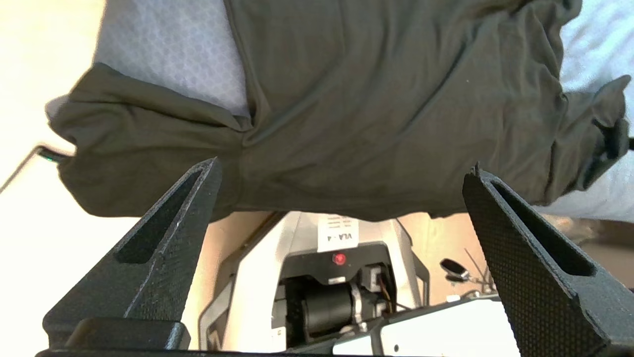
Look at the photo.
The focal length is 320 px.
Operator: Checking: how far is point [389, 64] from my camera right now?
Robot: I'd estimate 33.7 centimeters.
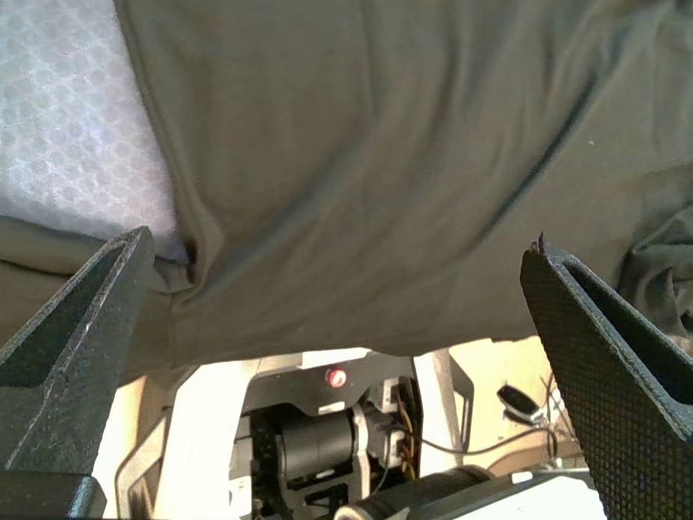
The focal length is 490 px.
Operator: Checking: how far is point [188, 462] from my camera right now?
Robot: I'd estimate 59.9 centimeters.
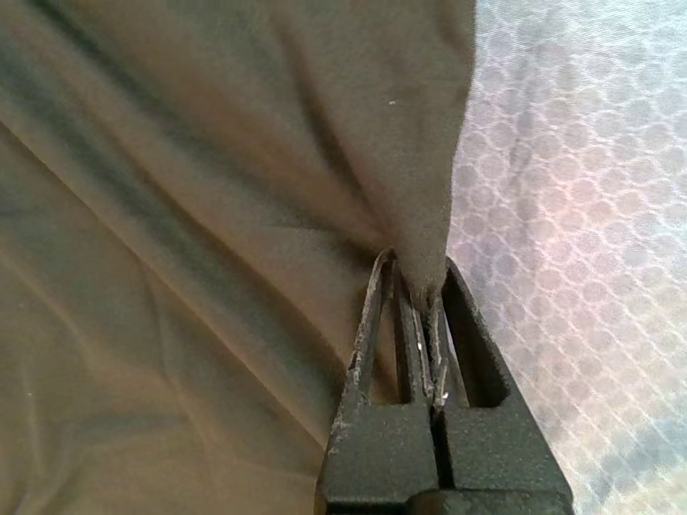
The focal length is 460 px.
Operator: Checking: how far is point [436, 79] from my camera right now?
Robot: I'd estimate 12.2 centimeters.
